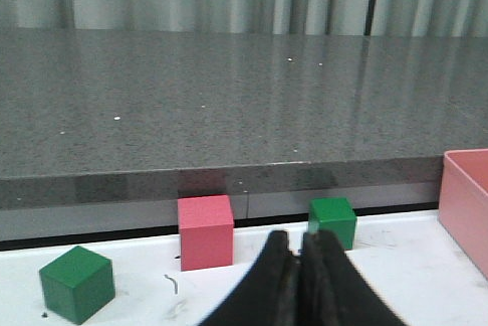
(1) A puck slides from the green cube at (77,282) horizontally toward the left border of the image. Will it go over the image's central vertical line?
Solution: no
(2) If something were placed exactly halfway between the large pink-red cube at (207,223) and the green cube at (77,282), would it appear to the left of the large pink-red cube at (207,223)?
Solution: yes
